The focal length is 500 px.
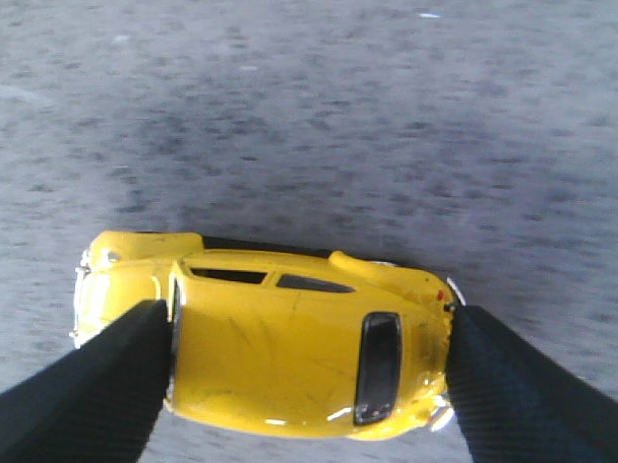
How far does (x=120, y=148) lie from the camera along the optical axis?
15.9 cm

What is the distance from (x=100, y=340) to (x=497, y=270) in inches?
4.00

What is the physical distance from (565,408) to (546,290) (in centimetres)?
6.8

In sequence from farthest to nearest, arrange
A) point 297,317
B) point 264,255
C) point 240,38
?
1. point 240,38
2. point 264,255
3. point 297,317

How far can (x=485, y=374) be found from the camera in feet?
0.323

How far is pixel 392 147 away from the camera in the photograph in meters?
0.142

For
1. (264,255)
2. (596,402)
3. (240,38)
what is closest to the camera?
(596,402)

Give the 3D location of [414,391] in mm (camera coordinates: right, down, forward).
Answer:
(23, 35, 111)

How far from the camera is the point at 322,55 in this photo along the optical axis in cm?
14.5

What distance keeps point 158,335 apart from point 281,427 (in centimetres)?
3.2

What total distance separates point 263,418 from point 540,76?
0.363 ft

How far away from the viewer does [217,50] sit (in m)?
0.151

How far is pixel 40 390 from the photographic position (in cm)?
7.6

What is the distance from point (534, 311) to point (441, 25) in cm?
8.2

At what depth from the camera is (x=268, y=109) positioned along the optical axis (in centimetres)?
14.9

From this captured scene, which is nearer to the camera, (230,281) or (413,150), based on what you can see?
(230,281)

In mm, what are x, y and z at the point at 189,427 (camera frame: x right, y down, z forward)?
(-37, 61, 159)

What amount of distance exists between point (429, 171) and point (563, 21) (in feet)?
0.169

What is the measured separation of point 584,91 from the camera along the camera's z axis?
5.18 inches

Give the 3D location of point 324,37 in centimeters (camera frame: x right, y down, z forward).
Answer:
(0.5, -5.6, 14.4)

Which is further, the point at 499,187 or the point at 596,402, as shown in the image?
the point at 499,187

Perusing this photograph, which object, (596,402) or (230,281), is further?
(230,281)

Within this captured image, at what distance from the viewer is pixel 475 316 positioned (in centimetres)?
10.8
